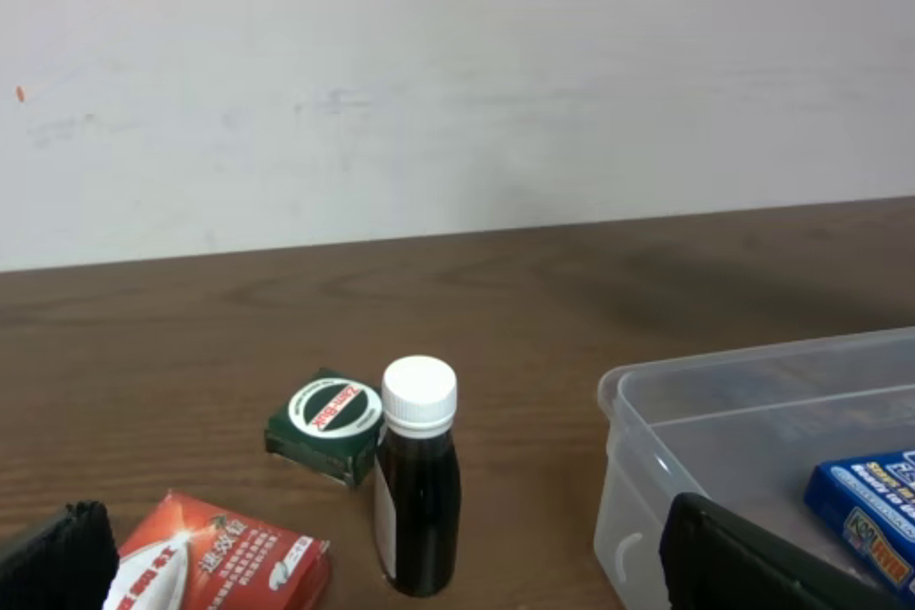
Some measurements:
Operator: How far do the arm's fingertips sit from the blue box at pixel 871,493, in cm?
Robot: 29.7 centimetres
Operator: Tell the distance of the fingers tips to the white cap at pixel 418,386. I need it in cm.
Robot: 13.2 centimetres
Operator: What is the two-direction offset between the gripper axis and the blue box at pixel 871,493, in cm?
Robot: 23.5 centimetres to the right, 11.9 centimetres down
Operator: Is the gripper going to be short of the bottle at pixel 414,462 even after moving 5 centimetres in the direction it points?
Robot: yes
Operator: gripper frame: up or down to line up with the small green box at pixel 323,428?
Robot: down
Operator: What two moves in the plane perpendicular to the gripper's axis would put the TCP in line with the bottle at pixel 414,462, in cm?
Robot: 1.7 centimetres to the right, 8.1 centimetres down
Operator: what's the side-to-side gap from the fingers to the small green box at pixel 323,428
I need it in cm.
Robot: 2.8 centimetres to the left
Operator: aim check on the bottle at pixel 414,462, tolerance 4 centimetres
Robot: no
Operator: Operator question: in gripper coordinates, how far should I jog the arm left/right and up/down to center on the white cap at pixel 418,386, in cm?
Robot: 1.8 centimetres to the right, 4.9 centimetres down
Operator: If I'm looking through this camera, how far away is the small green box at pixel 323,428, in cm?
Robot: 33.4 centimetres
